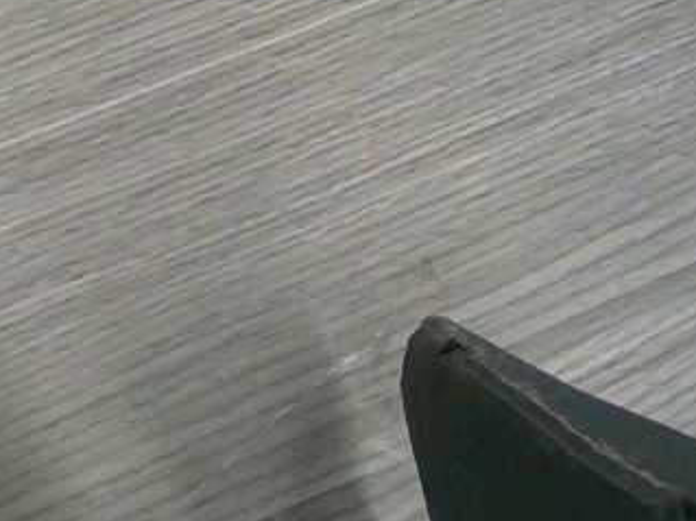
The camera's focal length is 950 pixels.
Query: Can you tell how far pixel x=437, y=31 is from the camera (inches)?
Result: 8.6
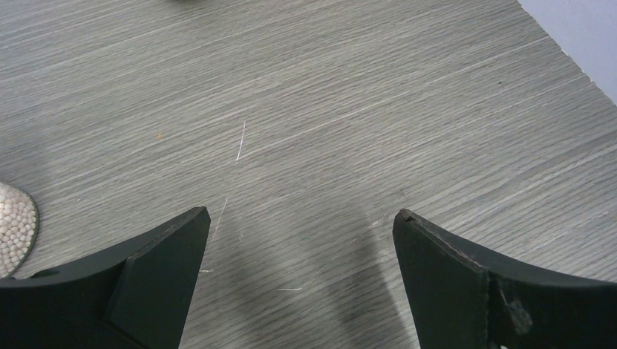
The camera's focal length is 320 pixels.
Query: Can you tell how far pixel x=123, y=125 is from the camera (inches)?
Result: 8.3
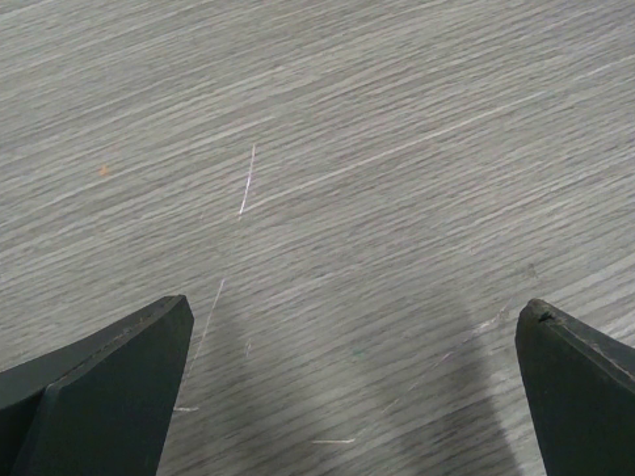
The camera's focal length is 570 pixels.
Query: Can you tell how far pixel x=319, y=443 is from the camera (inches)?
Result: 6.7
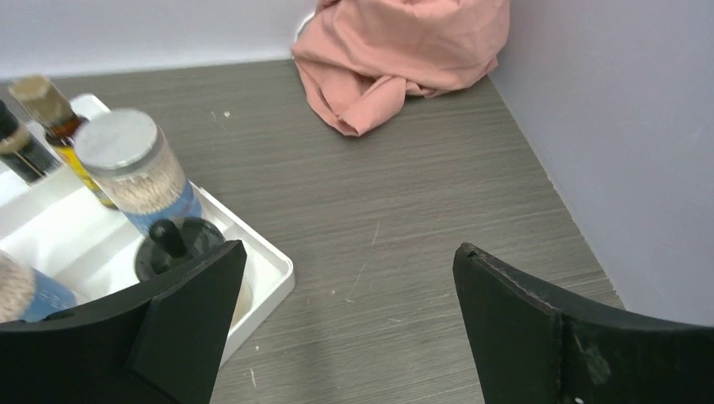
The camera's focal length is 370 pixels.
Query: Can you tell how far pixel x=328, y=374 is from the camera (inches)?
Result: 12.8
